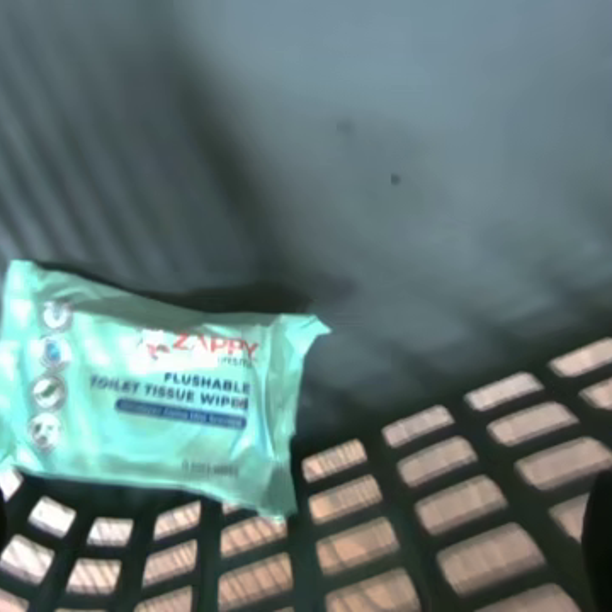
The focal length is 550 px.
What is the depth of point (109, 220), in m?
0.221
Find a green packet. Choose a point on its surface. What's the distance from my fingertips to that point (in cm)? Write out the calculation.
Where the fingertips would meet: pixel (279, 503), depth ≈ 9.5 cm
Green packet: pixel (143, 391), depth ≈ 20.9 cm
Forward = object depth − fingertip depth = 20.9 − 9.5 = 11.4 cm
Right of the fingertips ≈ -5.2 cm
Down from the fingertips ≈ -0.2 cm
Total distance = √(forward² + right² + down²) = √(11.4² + (-5.2)² + (-0.2)²) = 12.5 cm
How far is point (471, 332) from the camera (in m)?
0.237
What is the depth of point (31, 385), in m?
0.214
